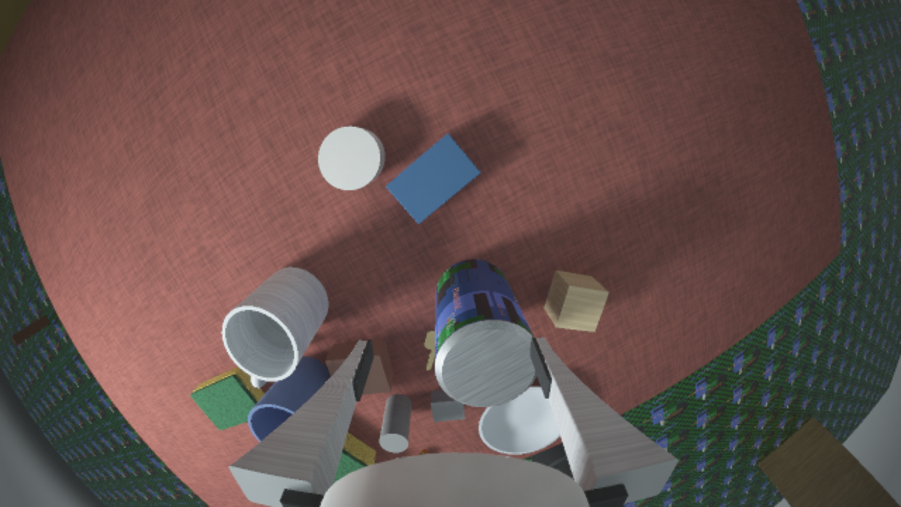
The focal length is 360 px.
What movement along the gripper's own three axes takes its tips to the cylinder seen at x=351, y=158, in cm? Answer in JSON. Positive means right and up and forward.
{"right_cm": -8, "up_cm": 9, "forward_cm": 12}
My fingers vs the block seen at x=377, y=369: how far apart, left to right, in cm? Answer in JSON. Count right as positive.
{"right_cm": -7}
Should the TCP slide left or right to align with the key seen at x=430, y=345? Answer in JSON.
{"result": "left"}
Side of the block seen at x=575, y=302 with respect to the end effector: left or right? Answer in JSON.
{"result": "right"}
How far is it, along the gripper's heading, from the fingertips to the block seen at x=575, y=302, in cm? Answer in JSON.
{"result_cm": 11}
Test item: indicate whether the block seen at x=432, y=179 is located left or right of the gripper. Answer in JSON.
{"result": "left"}
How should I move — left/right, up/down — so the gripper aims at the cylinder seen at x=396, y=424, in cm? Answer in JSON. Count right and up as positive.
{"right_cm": -5, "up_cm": -15}
